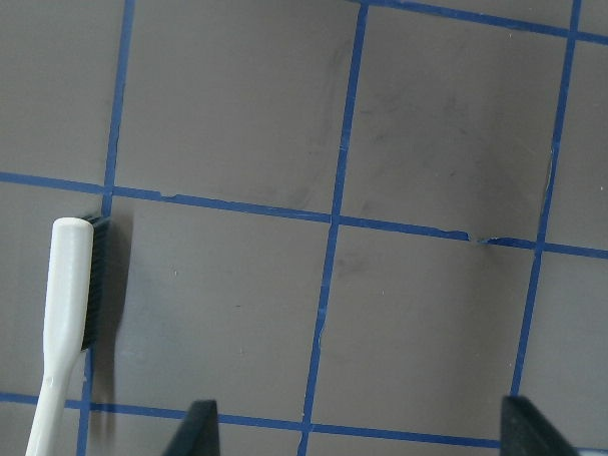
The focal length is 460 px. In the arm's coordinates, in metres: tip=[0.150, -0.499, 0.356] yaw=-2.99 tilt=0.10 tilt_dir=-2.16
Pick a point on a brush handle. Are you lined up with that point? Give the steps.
Brush handle: at (72, 235)
Spot straight below the gripper: (313, 287)
Offset right in the picture ≈ -0.230 m
Offset up in the picture ≈ 0.063 m
Picture right, in the arm's axes = (cos(yaw), sin(yaw)) = (cos(-2.99), sin(-2.99)) = (-0.989, -0.151)
Picture up, in the arm's axes = (-sin(yaw), cos(yaw)) = (0.151, -0.989)
Move = offset right * picture right + offset up * picture up = -0.230 * (-0.989, -0.151) + 0.063 * (0.151, -0.989) = (0.237, -0.028) m
Goal = tip + move = (0.150, -0.499) + (0.237, -0.028) = (0.387, -0.527) m
Length of the move = sqrt(0.237^2 + (-0.028)^2) = 0.239 m
Lined up (within 0.02 m)? 0.239 >= 0.02, so no
